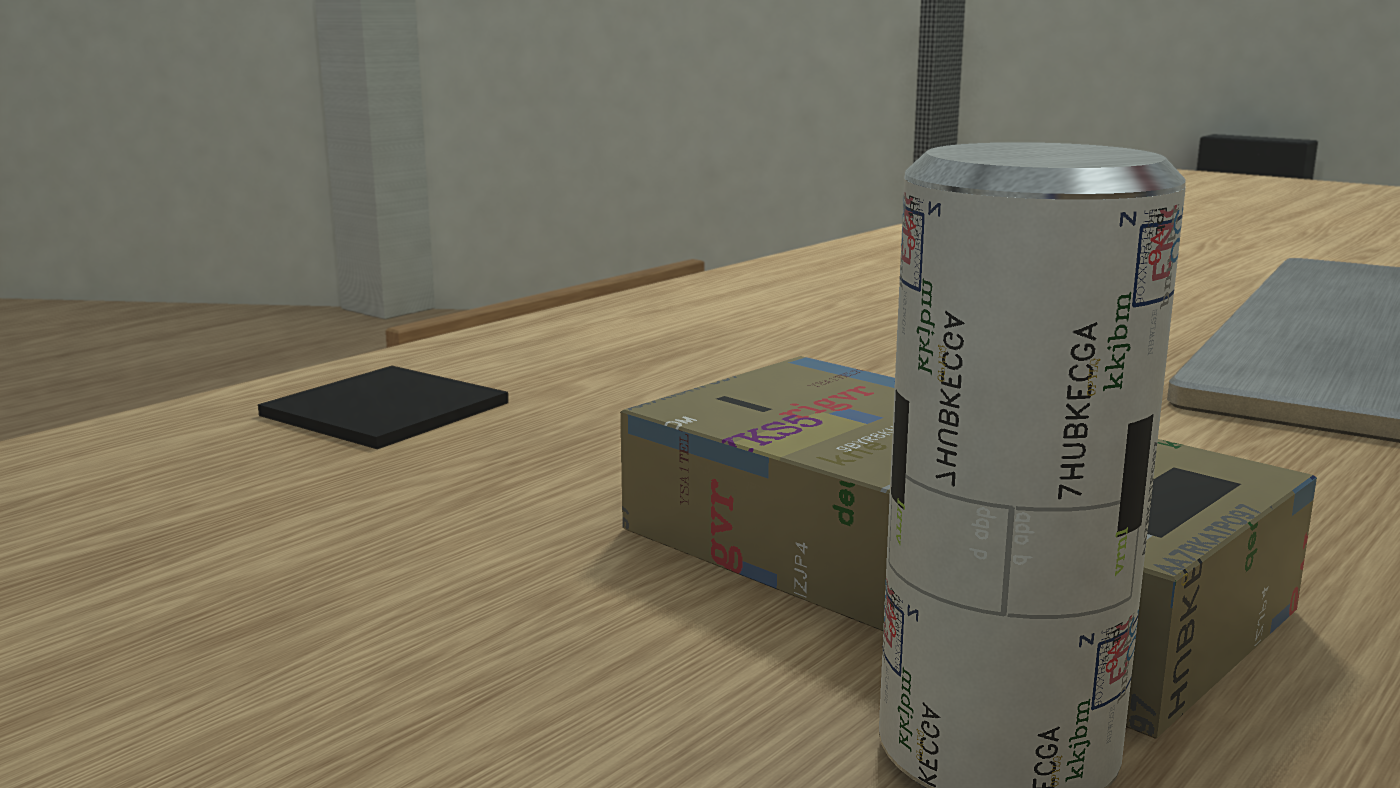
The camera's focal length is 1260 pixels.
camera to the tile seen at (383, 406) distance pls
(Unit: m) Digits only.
0.5
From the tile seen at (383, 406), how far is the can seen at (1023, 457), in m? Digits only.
0.3
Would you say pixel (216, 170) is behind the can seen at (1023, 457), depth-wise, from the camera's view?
yes
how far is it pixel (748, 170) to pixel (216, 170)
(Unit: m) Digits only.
1.5
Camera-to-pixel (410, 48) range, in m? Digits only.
3.5
